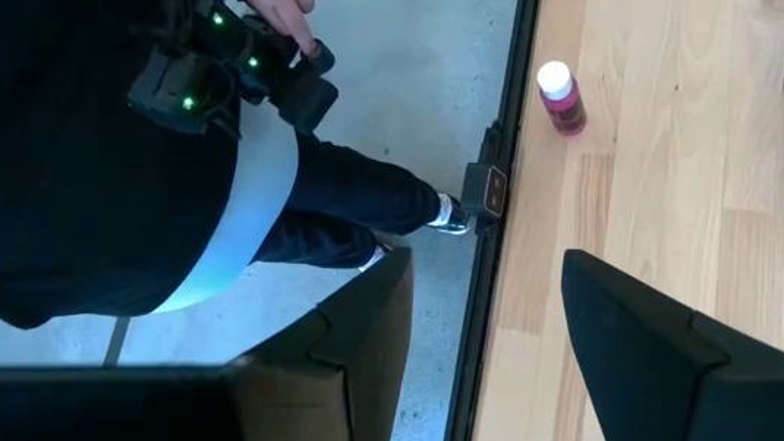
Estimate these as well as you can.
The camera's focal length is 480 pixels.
Operator: Aligning with the white cap at (x=554, y=75). Lateral correction? Vertical correction (cm)? A rough figure will do.
Robot: Right 8 cm / up 0 cm.
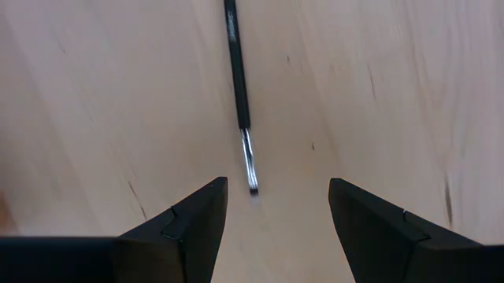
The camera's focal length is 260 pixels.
Operator: Aligning with the paintbrush at (x=239, y=86). Lateral correction? Vertical correction (cm)? A rough figure will do.
Robot: Left 2 cm / up 4 cm.
